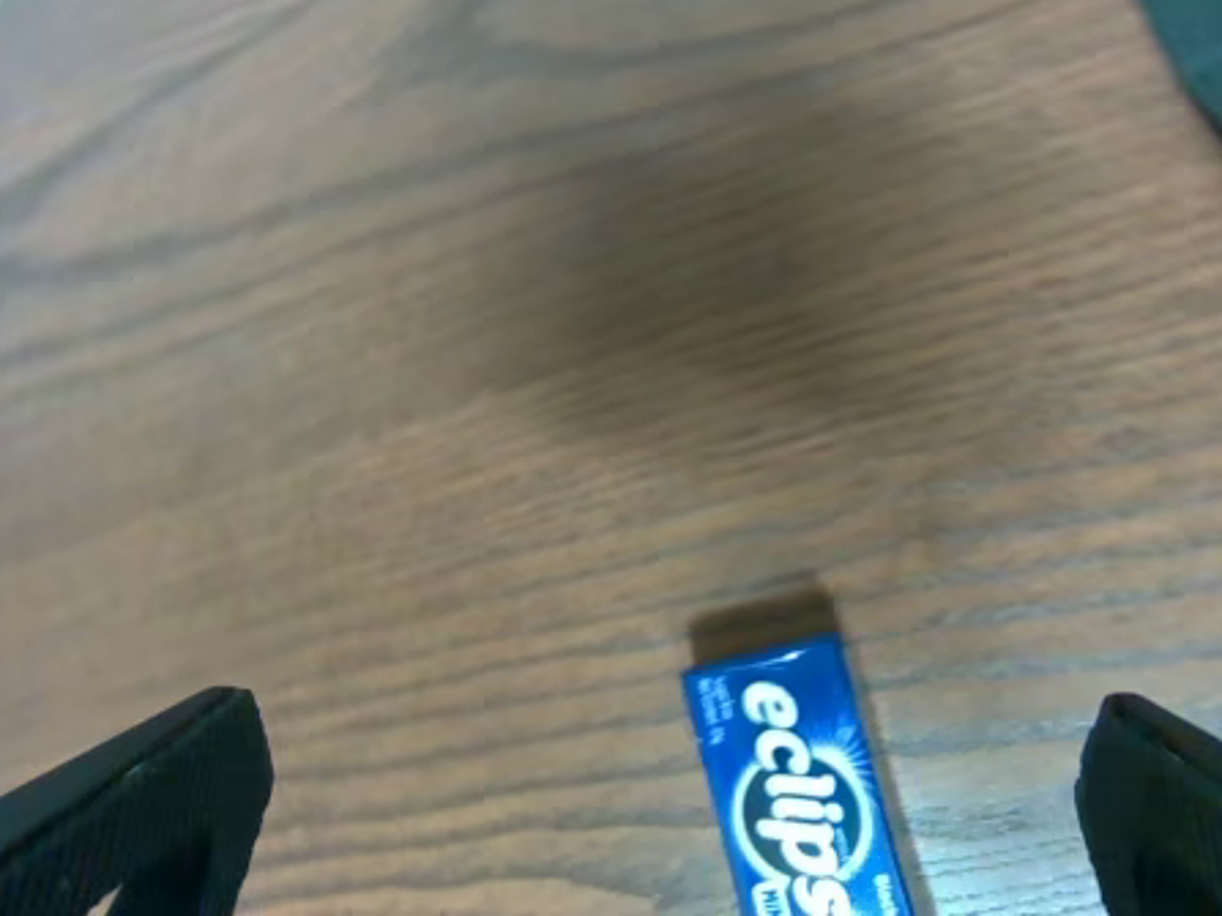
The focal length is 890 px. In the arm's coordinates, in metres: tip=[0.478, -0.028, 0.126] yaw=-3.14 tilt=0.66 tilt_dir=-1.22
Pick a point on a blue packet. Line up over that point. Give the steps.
Blue packet: at (772, 698)
Going straight down, the gripper lands at: (783, 649)
Gap right in the image ≈ -0.003 m
Gap up in the image ≈ -0.011 m
Image right, in the arm's axes = (cos(yaw), sin(yaw)) = (cos(-3.14), sin(-3.14)) = (-1.000, -0.002)
Image up, in the arm's axes = (-sin(yaw), cos(yaw)) = (0.002, -1.000)
Move = gap right * image right + gap up * image up = -0.003 * (-1.000, -0.002) + (-0.011) * (0.002, -1.000) = (0.003, 0.011) m
New position = tip + move = (0.478, -0.028) + (0.003, 0.011) = (0.481, -0.017) m
Distance to move = sqrt(0.003^2 + 0.011^2) = 0.011 m
Lined up to begin with (within 0.02 m)? 0.011 < 0.02, so yes
